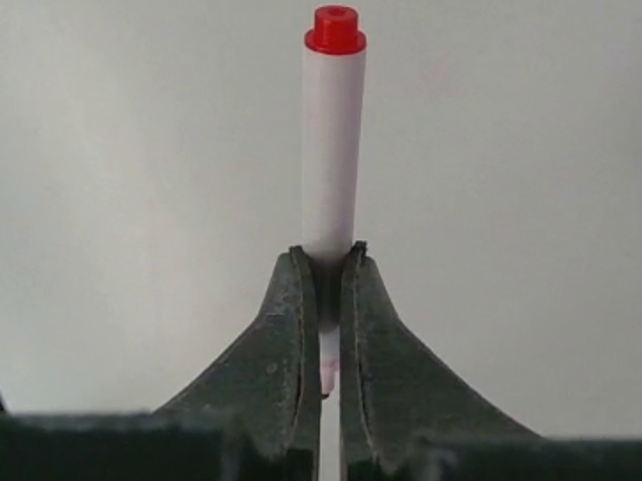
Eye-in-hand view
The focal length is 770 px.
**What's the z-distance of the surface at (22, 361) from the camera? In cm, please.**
34.4 cm

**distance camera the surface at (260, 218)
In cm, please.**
32.0 cm

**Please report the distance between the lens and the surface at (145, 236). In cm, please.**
33.1 cm

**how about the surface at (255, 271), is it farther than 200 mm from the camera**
yep

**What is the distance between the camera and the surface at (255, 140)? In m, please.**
0.320 m

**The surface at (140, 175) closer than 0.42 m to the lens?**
yep

